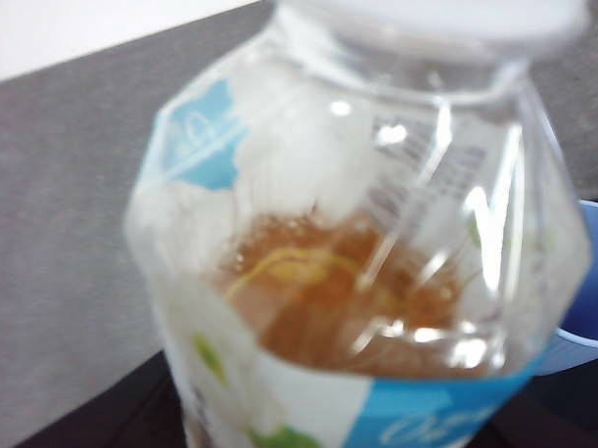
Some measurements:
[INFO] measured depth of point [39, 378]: 363 millimetres
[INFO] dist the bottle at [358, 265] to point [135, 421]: 146 millimetres
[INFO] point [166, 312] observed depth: 220 millimetres
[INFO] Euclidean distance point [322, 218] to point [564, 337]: 129 millimetres
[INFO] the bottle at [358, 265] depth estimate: 212 millimetres
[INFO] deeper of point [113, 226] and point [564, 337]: point [113, 226]
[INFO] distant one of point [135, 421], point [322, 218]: point [322, 218]
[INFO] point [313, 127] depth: 306 millimetres
